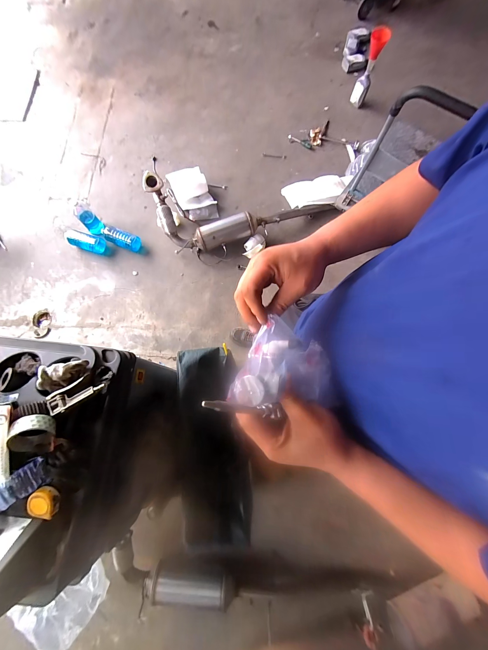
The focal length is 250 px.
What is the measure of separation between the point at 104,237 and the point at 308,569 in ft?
6.72

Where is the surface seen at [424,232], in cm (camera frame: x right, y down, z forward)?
(17.7, -9.1, 25.0)

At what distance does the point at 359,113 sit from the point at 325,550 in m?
2.94

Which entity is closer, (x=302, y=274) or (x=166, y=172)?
(x=302, y=274)

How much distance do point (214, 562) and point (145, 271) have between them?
1.50 m

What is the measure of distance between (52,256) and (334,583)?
2.32 meters

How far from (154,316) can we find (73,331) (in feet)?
1.49

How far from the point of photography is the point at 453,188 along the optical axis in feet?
0.79

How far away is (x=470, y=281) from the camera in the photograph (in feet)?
0.66

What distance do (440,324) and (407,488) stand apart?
0.20m

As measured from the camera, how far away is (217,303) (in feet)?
4.87

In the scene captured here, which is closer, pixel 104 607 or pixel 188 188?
pixel 104 607

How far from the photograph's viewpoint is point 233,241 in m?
1.48

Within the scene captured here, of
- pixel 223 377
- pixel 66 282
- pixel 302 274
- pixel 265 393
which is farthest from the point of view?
pixel 66 282

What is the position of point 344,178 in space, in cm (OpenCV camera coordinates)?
(65.1, -94.7, 164.4)

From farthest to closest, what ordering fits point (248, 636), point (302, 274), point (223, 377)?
point (248, 636) → point (223, 377) → point (302, 274)

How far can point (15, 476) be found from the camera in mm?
581

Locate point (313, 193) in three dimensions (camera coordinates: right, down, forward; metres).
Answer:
(0.431, -0.812, 1.568)

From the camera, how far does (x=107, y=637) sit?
110.1 centimetres

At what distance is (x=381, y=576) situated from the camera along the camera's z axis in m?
1.20

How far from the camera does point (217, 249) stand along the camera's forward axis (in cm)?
148.7

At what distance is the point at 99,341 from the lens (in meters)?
1.41
